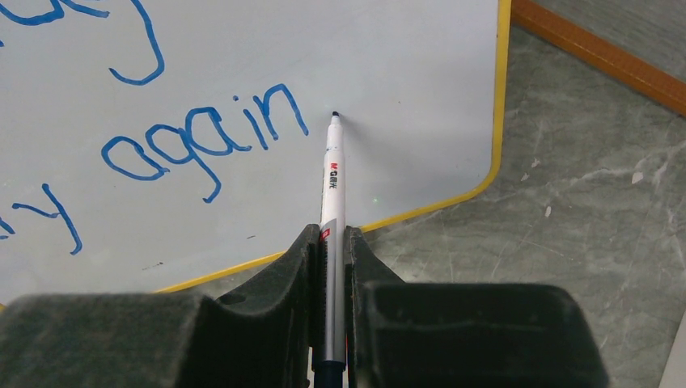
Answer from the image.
- Work out which of the white marker at [332, 178] and the surface at [166, 208] is closer to the camera.
- Should be the white marker at [332, 178].
- Give the 3D distance separating the white marker at [332, 178] and the board at [404, 65].
- Approximately 73 mm.
- Distance of the board at [404, 65] from camera < 85 mm?
- Nope.
- For this image, determine the depth of the surface at [349, 126].
- That's 195 mm.
- Is the surface at [126, 64] farther from the camera than the surface at [143, 200], or is it the other way around?
- I think the surface at [143, 200].
- How far away from the viewer does the surface at [336, 248] sit?
- 125 mm or so.
- Depth to the surface at [238, 290], please.
- About 85 mm from the camera.
